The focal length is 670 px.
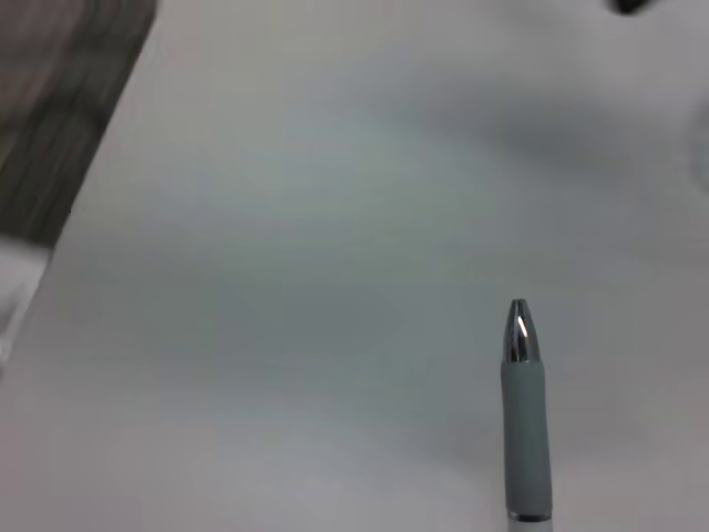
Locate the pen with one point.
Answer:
(526, 411)

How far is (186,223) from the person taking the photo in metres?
0.301

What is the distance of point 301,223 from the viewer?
0.307 m

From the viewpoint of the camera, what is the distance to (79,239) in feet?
0.959

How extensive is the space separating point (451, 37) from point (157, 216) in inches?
7.12

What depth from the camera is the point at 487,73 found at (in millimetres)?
352

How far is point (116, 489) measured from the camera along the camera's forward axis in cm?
25.4

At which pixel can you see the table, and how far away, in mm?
(276, 278), 295 mm

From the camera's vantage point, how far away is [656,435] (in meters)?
0.284

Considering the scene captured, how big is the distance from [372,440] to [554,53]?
22.8 cm

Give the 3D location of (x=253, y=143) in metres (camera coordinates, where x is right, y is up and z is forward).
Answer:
(-0.052, 0.059, 0.321)

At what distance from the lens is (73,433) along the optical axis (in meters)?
0.260

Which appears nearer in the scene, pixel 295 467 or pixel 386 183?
pixel 295 467

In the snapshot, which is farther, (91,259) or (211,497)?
(91,259)

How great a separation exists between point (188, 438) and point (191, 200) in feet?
0.350

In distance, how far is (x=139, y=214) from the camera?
11.81 inches

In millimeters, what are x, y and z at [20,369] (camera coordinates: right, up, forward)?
(-135, -40, 268)

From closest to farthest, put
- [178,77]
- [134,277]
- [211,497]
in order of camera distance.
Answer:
1. [211,497]
2. [134,277]
3. [178,77]

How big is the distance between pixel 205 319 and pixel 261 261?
3.6cm
